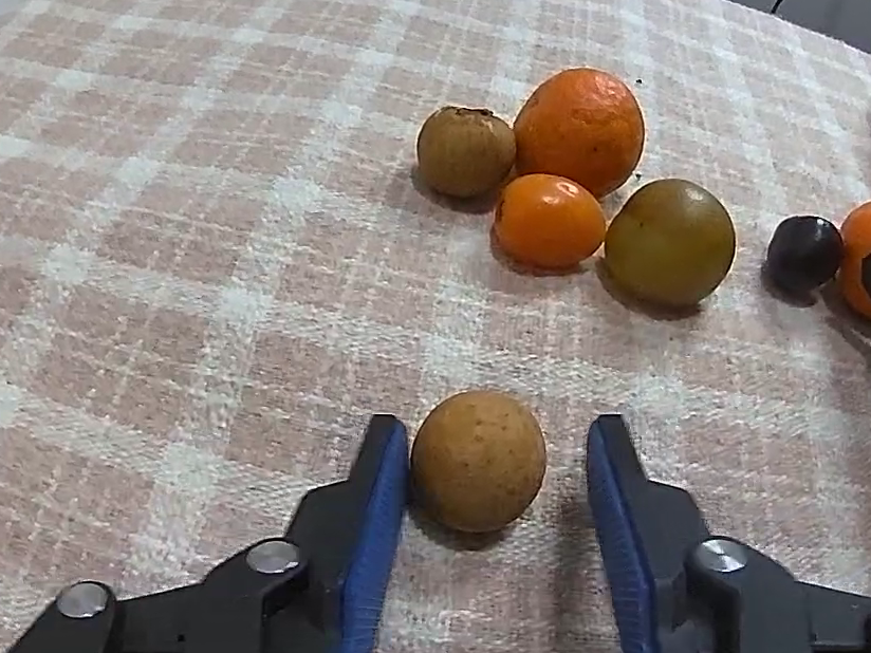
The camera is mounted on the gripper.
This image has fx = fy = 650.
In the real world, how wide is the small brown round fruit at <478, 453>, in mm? Roughly 24 millimetres.
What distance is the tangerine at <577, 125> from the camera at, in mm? It's about 170 millimetres away.
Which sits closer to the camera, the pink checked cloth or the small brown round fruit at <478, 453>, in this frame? The small brown round fruit is closer to the camera.
